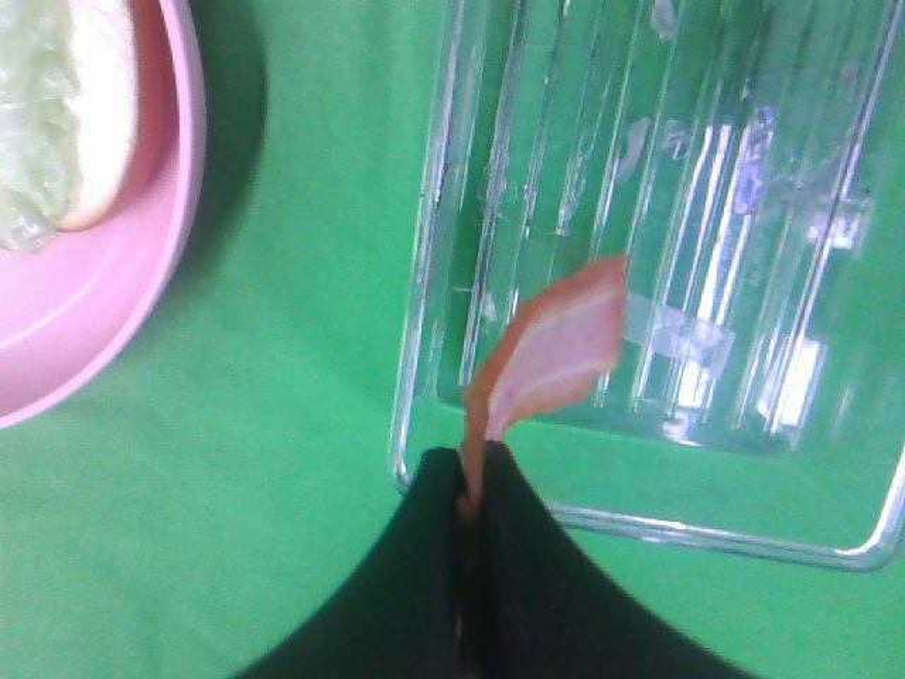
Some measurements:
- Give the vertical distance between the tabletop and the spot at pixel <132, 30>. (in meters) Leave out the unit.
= 0.027
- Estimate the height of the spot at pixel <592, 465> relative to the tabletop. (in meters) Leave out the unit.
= 0.000
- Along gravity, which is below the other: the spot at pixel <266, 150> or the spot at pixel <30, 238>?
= spot at pixel <266, 150>
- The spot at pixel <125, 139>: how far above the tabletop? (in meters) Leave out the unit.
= 0.026
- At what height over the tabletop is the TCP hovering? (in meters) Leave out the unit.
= 0.108
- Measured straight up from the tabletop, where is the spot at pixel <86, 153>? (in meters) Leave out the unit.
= 0.026
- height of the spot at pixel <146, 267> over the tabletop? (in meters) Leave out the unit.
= 0.016
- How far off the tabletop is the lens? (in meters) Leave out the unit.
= 0.214
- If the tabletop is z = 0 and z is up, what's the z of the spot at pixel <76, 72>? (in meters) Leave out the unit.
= 0.027
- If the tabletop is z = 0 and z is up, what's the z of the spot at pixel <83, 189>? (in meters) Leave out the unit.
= 0.026
